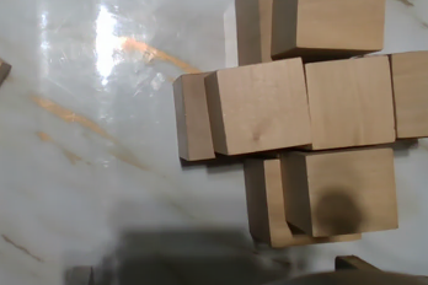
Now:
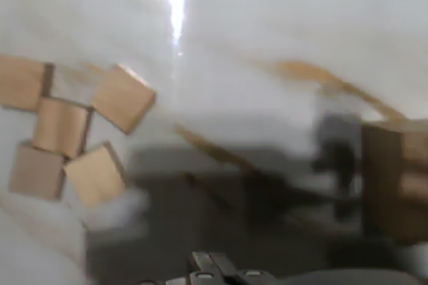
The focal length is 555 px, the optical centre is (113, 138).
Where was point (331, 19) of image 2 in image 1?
[144, 1]
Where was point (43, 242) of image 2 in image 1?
out of view
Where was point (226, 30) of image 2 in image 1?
[63, 12]
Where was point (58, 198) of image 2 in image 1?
out of view
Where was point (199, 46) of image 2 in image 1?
[43, 26]
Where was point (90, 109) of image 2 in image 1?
out of view
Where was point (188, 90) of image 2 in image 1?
[36, 62]
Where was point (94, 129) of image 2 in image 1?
out of view
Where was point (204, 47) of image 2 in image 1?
[47, 27]
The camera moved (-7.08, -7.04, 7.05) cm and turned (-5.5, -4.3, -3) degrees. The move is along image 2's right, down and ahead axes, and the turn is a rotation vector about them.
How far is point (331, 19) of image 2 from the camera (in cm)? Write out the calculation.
Match in image 1: (144, 1)
Lens distortion: small
Without the rotation = (144, 1) rotated by (5.5, 4.3, 3) degrees = (196, -55)
Disparity in x = 196 - 331 = -135 px
Pixels from centre = 196 - 113 = 83 px
Depth = (focal length * move right - pixels from centre * move ahead) / disparity = (555 * (-7.08) - 83 * 7.05) / (-135) = (-3929.4 - 585.15) / (-135) = -4514.55 / (-135) = 33.4 cm
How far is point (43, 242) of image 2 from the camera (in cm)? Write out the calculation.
Match in image 1: out of view, so can't triangulate
Estimated depth ≈ 36.7 cm
